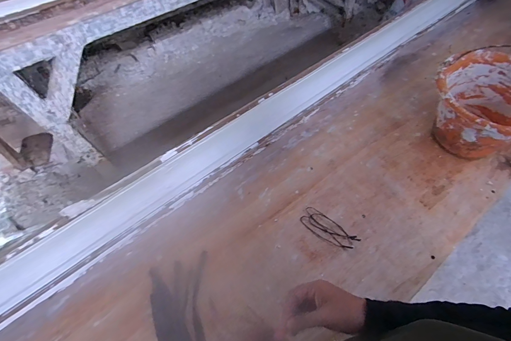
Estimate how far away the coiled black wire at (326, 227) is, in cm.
60.8
